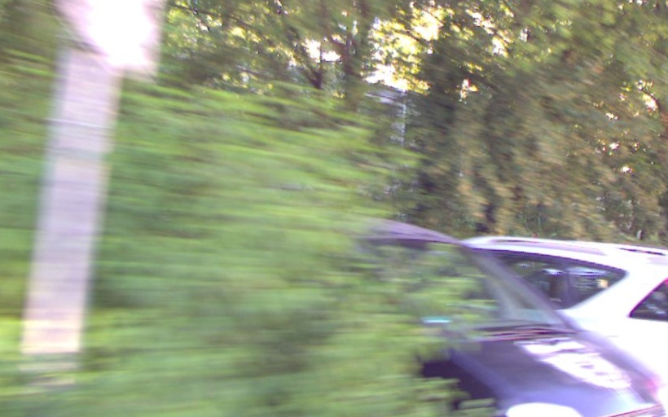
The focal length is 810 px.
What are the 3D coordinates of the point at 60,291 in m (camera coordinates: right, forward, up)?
(-0.81, 2.35, -0.24)

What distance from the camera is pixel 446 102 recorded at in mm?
10765

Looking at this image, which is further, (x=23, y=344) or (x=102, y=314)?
(x=23, y=344)

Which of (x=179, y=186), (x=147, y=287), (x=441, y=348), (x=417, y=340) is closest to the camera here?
(x=147, y=287)

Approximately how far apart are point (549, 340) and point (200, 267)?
7.92 feet

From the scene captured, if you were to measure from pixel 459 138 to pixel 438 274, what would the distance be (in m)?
5.28

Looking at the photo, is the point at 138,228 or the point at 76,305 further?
the point at 138,228

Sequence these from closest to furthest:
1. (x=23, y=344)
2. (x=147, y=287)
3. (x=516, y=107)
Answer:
(x=147, y=287) < (x=23, y=344) < (x=516, y=107)

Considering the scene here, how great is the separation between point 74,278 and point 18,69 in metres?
3.97

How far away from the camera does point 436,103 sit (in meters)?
10.2

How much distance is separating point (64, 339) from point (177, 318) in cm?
42

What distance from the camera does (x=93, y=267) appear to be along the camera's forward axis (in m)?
2.46

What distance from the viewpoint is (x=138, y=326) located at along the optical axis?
2249 mm

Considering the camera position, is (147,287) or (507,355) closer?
(147,287)

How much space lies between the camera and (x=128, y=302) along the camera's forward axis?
8.05 ft

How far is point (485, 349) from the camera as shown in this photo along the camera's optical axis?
362 cm

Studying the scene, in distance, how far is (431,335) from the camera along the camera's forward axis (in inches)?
129

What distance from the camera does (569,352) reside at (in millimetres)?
4019

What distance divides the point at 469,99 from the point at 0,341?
24.9 ft

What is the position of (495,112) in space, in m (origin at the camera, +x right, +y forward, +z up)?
(1.93, 9.81, 1.08)

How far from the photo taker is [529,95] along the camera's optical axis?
1053 centimetres

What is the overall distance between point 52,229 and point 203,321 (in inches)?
21.1

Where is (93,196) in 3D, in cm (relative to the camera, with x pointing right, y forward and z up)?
(-85, 284, 4)
